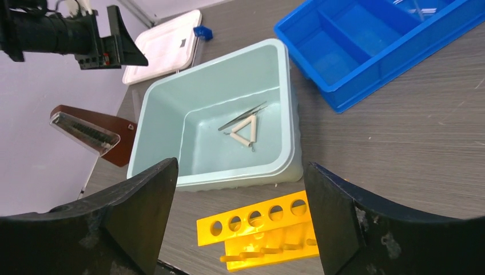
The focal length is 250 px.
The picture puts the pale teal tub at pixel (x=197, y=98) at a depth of 51.4 centimetres.
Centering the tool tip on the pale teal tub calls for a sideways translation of 9.4 centimetres to the left.
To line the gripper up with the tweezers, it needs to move 3.0 centimetres to the right.
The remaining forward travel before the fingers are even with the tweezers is 29.1 centimetres.
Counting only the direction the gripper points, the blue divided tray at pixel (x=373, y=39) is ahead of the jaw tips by 34.9 centimetres.
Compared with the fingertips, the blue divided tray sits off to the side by 24.2 centimetres to the right.
